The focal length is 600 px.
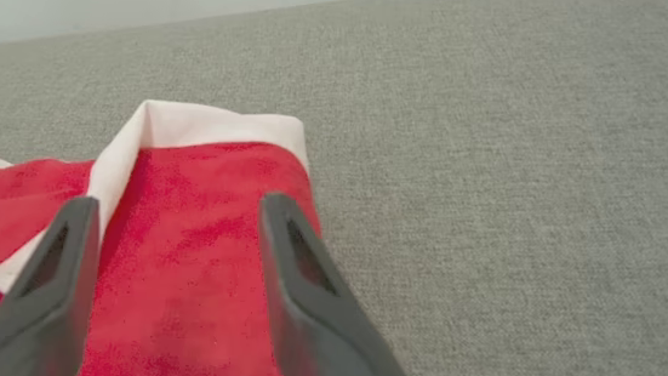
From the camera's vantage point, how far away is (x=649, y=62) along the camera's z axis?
0.912 feet

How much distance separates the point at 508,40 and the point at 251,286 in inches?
7.80

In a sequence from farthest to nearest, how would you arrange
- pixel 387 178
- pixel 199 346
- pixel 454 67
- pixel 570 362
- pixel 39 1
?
pixel 39 1 > pixel 454 67 > pixel 387 178 > pixel 570 362 > pixel 199 346

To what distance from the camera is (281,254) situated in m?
0.093

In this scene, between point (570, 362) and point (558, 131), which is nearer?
point (570, 362)

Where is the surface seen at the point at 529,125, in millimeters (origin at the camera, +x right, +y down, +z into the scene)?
(72, -24, 247)

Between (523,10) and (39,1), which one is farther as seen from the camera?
(39,1)

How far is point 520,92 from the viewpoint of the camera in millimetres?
264

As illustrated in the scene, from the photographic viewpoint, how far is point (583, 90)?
0.263 meters

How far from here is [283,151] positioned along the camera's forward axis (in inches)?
7.61

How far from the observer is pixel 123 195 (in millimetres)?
180

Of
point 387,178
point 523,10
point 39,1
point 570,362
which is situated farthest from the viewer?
point 39,1

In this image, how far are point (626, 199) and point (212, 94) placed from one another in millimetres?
169

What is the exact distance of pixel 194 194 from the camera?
18.1 cm

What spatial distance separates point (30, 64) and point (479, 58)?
247 millimetres

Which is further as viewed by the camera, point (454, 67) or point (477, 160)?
point (454, 67)

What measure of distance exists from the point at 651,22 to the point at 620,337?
0.186 m

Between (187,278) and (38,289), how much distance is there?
0.281 ft

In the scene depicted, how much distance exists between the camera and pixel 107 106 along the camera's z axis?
0.277 meters

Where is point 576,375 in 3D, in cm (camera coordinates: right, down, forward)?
(6.1, 4.8, 17.4)

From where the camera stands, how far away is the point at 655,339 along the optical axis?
0.182m

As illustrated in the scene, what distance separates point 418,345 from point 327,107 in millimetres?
118

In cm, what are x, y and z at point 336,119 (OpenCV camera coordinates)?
(0.0, -2.9, 25.7)
